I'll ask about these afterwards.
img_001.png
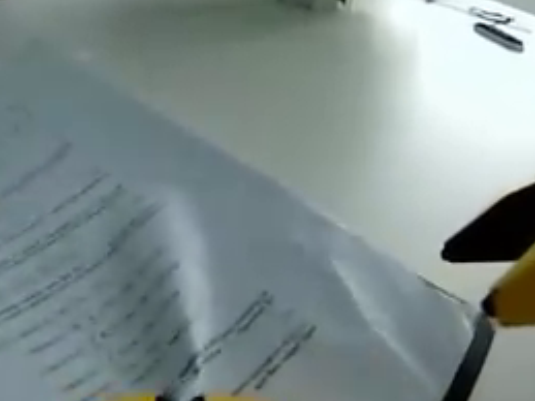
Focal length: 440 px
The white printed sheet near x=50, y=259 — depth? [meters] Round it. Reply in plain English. Depth: 0.16 m.
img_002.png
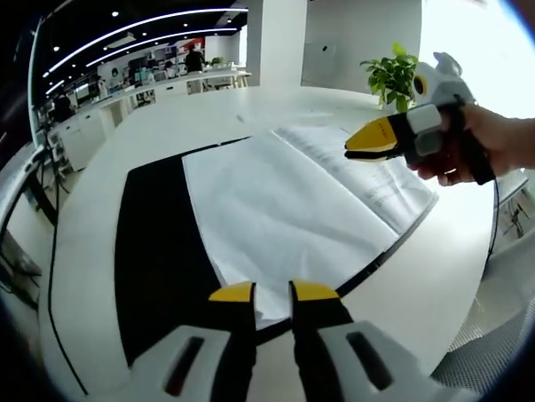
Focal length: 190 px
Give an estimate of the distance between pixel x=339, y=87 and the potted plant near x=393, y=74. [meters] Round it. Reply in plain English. Estimated: 2.49 m.
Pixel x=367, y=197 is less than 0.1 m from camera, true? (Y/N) N
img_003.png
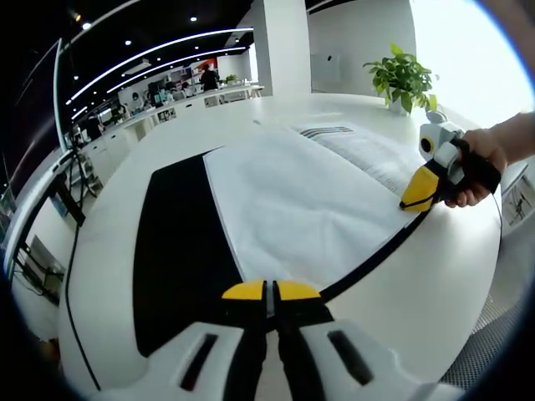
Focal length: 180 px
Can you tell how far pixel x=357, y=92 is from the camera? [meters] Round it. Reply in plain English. It's 2.26 m away.
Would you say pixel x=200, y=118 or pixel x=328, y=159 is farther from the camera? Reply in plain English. Pixel x=200, y=118 is further away.
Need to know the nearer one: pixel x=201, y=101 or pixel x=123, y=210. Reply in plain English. That's pixel x=123, y=210.
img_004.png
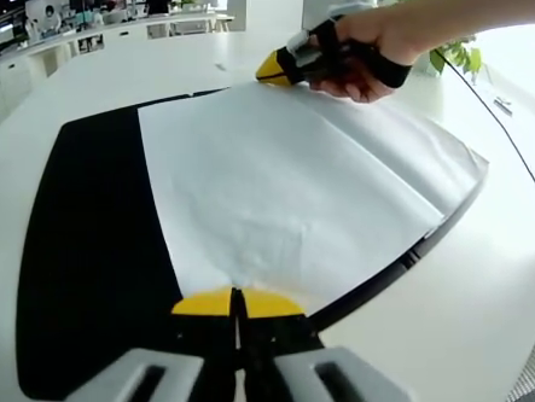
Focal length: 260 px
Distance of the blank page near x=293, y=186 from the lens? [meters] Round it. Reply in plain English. Estimated at 0.19 m.
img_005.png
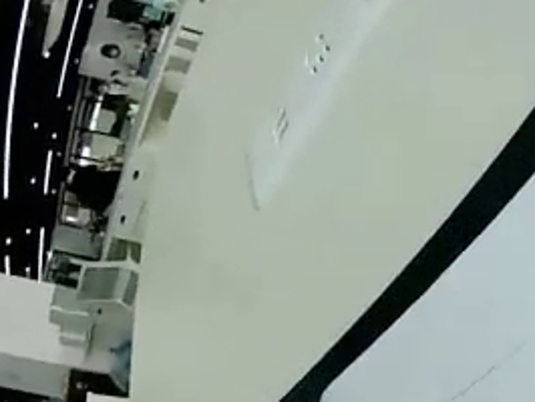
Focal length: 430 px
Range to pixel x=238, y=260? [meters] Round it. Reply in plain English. Looks like 0.24 m.
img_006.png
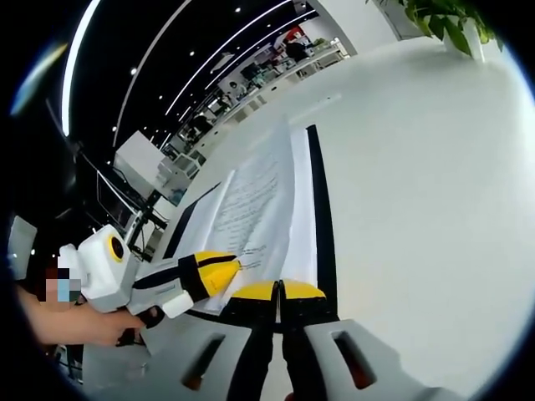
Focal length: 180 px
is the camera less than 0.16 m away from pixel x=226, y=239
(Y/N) N
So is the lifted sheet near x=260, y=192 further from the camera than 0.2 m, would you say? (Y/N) Y
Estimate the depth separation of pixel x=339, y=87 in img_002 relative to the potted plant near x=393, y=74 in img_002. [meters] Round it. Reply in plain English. Roughly 1.99 m farther from the camera.
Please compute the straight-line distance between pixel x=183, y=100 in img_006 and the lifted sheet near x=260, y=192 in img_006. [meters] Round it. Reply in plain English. 6.00 m or so.
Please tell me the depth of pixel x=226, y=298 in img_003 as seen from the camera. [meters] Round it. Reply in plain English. 0.08 m from the camera.
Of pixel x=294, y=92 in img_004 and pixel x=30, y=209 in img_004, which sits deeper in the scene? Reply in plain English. Pixel x=294, y=92 in img_004 is deeper.
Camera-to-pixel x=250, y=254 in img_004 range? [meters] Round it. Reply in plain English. It's about 0.14 m away.
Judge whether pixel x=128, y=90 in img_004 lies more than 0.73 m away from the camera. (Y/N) N
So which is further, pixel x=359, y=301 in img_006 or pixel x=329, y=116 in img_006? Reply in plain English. The farther one is pixel x=329, y=116 in img_006.
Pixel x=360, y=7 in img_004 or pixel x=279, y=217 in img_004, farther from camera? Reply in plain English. Pixel x=360, y=7 in img_004 lies farther out.
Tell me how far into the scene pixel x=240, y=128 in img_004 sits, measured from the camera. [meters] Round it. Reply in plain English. Depth: 0.24 m.
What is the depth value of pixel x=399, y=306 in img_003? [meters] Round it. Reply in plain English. Roughly 0.09 m from the viewpoint.
